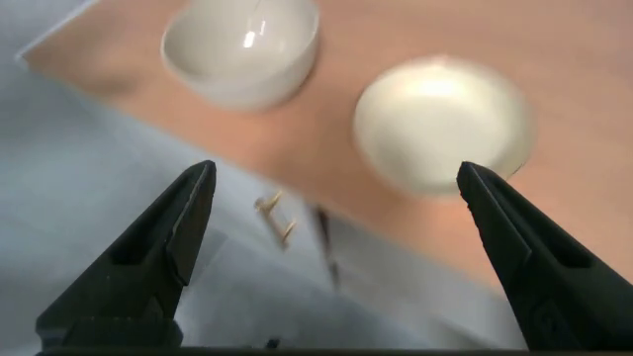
line length the dish at x=442, y=124 to the bowl at x=240, y=44 - 10.4 in
nearer the camera, the bowl at x=240, y=44 or the dish at x=442, y=124 - The dish
the surface at x=467, y=138 depth value - 12.3 in
the surface at x=445, y=123 z-depth - 12.8 in
